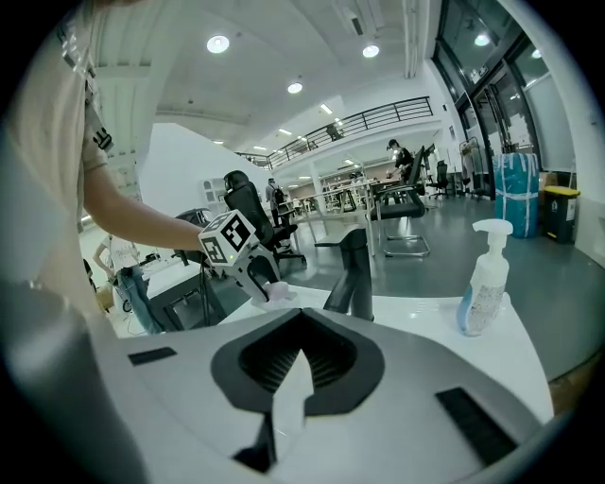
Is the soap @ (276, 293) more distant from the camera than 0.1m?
Yep.
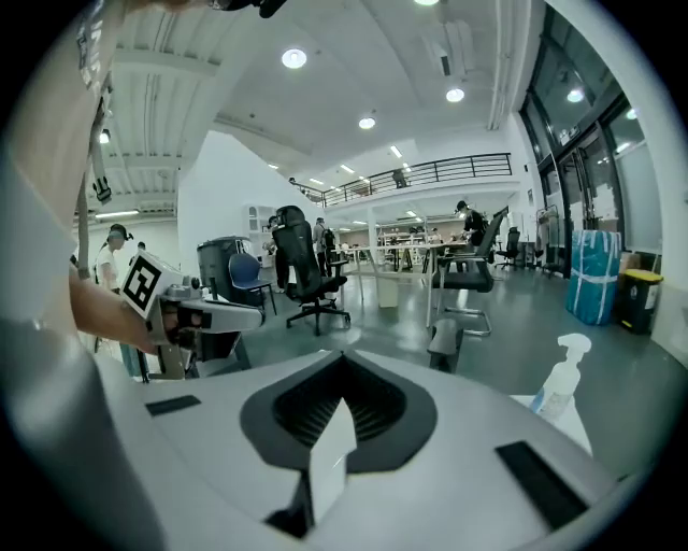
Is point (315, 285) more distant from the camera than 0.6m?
Yep.
